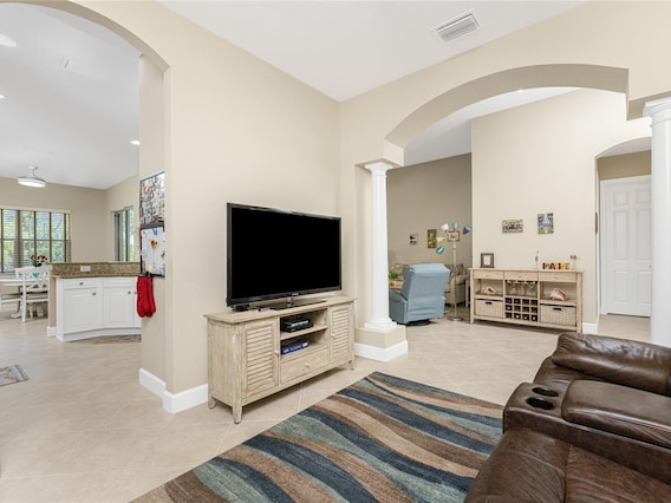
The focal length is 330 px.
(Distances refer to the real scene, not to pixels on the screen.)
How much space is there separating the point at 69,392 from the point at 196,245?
1.72 metres

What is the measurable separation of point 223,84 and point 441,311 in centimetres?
434

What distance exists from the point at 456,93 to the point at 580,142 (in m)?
2.70

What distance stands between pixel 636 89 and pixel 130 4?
3.45m

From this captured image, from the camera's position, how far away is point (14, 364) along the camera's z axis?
11.9 ft

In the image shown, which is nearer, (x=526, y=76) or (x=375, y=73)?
(x=526, y=76)

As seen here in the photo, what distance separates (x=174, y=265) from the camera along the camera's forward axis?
8.13ft

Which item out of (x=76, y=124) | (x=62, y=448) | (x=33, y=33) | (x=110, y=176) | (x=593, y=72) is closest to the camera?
(x=62, y=448)

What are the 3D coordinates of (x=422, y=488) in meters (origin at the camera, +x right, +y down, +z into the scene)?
(0.42, 1.15, 1.57)

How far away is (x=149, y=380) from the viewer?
9.46 feet

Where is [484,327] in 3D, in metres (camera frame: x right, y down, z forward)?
(2.29, 1.16, 4.89)

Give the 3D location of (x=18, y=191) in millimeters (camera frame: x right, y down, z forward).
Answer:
(-7494, -1414, 8126)

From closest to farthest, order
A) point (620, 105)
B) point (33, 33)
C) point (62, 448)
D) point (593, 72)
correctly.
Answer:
point (62, 448), point (593, 72), point (33, 33), point (620, 105)

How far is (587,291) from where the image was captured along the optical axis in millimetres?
4391

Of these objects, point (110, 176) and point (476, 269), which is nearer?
point (476, 269)

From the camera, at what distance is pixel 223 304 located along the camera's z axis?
9.09ft

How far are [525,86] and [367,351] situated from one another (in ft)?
9.87

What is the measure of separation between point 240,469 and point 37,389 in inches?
93.5

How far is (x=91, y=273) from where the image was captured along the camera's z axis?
4.92 metres

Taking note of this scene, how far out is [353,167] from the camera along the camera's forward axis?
3.78 meters

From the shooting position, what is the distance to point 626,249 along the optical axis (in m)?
5.43

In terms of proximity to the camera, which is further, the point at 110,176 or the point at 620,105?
the point at 110,176

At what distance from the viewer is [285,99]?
130 inches
